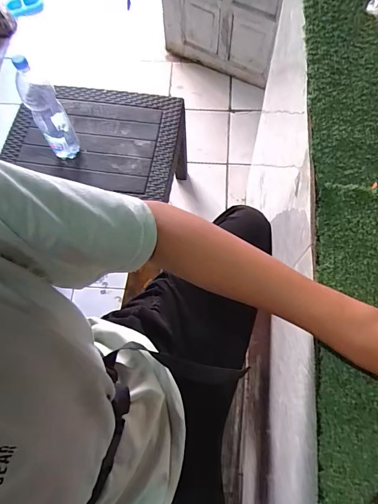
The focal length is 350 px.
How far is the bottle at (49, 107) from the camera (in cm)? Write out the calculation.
Opposite edges: (18, 55), (70, 159)
True size ≈ 31.2 cm
Size in the image = √((70 - 18)² + (159 - 55)²) = 116 px
Depth = focal length × true size / size in the image = 350 × 31.2 / 116 = 94.1 cm
